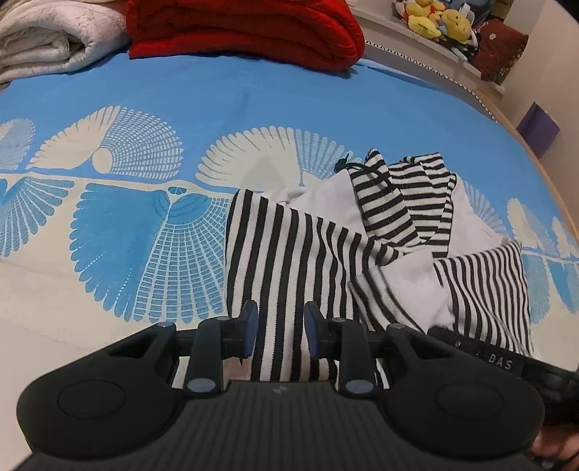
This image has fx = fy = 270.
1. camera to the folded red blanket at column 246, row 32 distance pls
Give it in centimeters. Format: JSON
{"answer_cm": 45.2}
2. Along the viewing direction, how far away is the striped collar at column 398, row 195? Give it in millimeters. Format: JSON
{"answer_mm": 288}
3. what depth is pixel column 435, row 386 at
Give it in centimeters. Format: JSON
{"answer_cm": 5.4}
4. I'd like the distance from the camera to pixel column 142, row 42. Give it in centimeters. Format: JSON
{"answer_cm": 44.1}
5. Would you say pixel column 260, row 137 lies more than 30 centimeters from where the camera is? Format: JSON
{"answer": true}
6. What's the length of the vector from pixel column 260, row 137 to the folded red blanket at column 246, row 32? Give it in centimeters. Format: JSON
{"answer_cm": 31.4}
